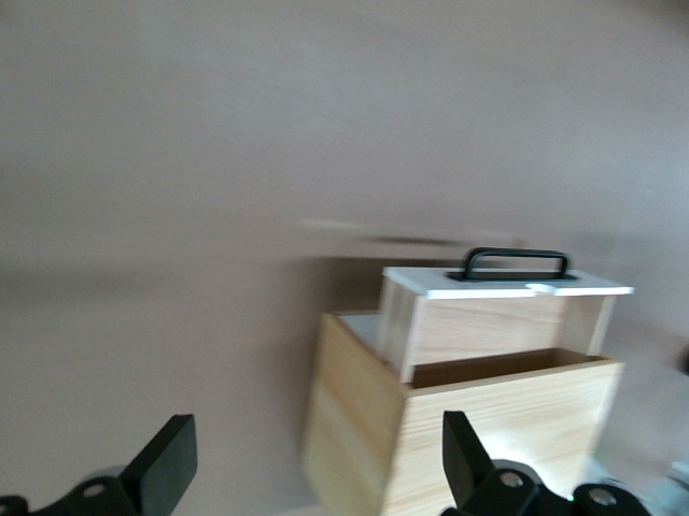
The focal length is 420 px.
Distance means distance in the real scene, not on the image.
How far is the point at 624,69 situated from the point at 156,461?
2.778 ft

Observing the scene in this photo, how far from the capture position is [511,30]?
562mm

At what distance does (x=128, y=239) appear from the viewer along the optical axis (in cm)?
43.5

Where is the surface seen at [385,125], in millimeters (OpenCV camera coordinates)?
(48, -173, 524)

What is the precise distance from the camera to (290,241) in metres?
0.52

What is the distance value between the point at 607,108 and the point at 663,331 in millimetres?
650

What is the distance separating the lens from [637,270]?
88.8 centimetres

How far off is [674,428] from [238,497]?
1327 mm

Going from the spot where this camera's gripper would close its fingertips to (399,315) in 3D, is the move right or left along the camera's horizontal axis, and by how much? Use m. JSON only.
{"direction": "right", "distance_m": 0.065}

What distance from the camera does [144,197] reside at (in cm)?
42.9

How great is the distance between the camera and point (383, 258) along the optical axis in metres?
0.59

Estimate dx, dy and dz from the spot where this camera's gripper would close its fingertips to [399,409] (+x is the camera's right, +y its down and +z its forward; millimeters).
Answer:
(61, 80, 241)

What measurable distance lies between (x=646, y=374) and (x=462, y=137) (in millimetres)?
902

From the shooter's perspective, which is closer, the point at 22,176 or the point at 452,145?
the point at 22,176

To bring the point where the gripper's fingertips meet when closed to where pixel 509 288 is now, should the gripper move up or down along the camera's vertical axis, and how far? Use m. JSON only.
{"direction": "up", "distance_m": 0.035}

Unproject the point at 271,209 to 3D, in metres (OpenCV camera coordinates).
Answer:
(-0.090, -0.063, 0.494)

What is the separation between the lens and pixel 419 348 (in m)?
0.50

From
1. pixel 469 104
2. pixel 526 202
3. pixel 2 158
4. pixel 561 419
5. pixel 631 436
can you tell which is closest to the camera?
pixel 2 158

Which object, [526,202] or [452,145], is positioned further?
[526,202]

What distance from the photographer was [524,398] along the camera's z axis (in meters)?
0.48

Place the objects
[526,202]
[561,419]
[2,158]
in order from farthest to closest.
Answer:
[526,202]
[561,419]
[2,158]

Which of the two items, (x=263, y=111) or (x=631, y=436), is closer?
(x=263, y=111)

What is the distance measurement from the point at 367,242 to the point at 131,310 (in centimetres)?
29.7

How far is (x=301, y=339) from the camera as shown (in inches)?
22.38

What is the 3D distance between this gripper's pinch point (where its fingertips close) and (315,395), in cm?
44.5

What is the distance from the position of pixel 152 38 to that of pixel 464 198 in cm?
43.9

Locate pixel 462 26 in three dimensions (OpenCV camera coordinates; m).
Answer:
(0.146, -0.302, 0.528)
